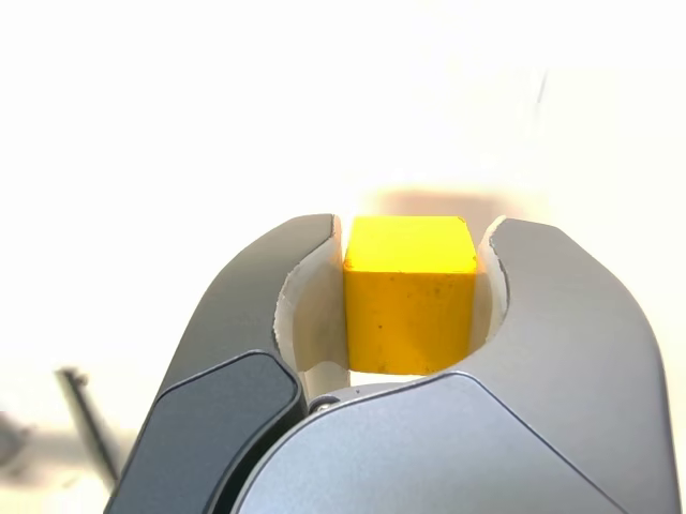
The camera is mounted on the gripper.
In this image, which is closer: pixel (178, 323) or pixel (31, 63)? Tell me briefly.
Pixel (31, 63) is closer to the camera.
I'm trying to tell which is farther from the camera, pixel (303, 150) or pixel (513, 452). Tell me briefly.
Pixel (303, 150), I'd say.
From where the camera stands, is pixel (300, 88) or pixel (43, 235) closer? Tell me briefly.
Closer: pixel (300, 88)
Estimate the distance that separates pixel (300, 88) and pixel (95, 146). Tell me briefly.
Looks like 116 millimetres.
